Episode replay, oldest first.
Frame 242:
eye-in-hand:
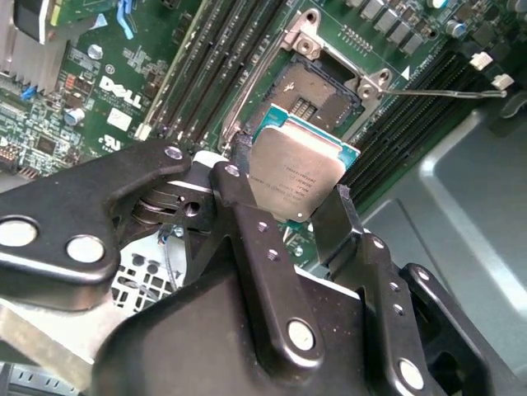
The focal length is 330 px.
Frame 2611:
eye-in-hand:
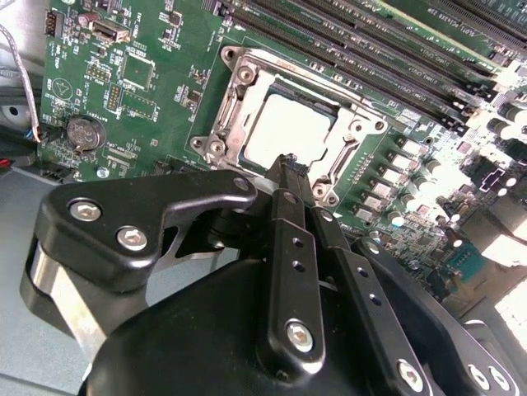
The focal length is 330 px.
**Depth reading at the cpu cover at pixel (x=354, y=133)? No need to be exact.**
7 inches.

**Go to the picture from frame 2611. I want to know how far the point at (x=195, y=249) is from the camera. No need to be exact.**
4 inches.

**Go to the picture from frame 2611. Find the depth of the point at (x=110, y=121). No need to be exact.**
8 inches.

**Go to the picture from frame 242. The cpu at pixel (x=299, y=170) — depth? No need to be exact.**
6 inches.

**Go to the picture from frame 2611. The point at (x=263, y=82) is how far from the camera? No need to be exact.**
7 inches.

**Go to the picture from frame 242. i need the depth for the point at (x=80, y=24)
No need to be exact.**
6 inches.

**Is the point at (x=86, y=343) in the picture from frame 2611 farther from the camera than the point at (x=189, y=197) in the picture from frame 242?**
No.

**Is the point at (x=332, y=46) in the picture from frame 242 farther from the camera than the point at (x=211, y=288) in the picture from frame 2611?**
Yes.

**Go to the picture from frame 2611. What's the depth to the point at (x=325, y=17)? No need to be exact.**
6 inches.

